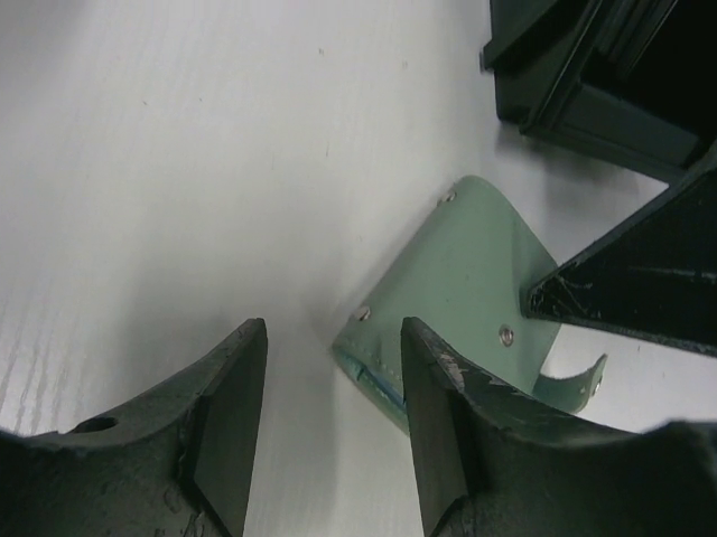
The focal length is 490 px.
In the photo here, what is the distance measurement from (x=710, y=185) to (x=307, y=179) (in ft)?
0.448

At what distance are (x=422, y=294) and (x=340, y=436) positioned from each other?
0.060 metres

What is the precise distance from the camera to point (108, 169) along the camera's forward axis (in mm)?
160

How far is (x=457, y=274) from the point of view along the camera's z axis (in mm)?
194

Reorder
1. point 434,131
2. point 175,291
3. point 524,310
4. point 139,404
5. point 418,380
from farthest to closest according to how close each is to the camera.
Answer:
point 434,131
point 524,310
point 175,291
point 418,380
point 139,404

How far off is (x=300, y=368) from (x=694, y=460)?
0.147m

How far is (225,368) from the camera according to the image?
0.100m

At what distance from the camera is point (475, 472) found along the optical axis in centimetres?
7.0

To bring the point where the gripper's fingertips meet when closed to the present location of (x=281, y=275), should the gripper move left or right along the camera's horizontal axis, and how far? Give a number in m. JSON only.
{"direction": "left", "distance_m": 0.021}

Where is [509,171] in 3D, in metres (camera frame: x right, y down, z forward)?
(0.075, -0.048, 0.245)

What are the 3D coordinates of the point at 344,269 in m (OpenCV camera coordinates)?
(-0.006, 0.000, 0.189)

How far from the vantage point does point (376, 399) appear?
17.4 cm

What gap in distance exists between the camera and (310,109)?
0.202m

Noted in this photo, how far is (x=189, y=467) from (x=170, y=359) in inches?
3.57

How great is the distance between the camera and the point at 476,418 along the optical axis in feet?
0.246

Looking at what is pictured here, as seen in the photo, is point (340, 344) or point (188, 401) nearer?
point (188, 401)

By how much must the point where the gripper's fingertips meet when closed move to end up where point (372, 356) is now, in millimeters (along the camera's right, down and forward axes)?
(12, 11, 18)

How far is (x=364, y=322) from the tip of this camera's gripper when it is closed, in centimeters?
2.7

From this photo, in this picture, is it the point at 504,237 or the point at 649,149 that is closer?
the point at 504,237

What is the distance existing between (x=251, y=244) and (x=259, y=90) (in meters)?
0.066

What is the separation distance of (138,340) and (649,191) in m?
0.291

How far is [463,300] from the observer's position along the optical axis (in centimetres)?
19.2

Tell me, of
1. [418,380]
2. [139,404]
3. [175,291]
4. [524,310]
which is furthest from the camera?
[524,310]

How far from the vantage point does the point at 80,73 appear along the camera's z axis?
0.536 feet

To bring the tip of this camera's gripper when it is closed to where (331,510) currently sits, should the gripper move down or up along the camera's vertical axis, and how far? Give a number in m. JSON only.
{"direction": "down", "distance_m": 0.063}

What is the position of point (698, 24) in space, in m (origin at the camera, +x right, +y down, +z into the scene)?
(0.183, -0.132, 0.266)

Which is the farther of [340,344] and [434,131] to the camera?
[434,131]
